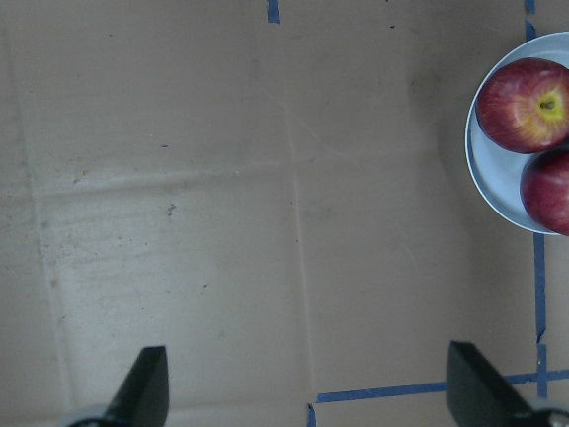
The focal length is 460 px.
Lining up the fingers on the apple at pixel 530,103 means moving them nineteen centimetres right and eleven centimetres up.
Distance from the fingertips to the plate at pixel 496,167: thirty-four centimetres.
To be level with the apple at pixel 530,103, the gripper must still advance twenty-one centimetres.
